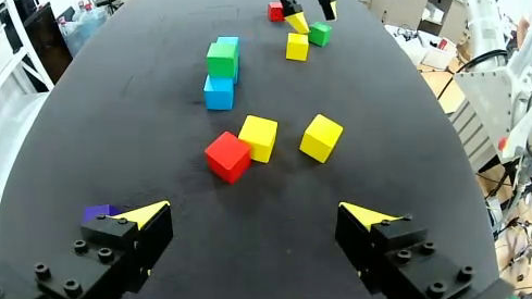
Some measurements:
Q: Measuring horizontal pixel position from the image's left edge, is the yellow cube @ (323, 133) farther from that edge than the green cube @ (222, 58)?
A: no
B: yes
A: B
Q: If a push sent the yellow cube @ (323, 133) sliding away from the green cube @ (222, 58), which direction would it head from the camera's viewpoint, right or left?
A: right
B: left
A: A
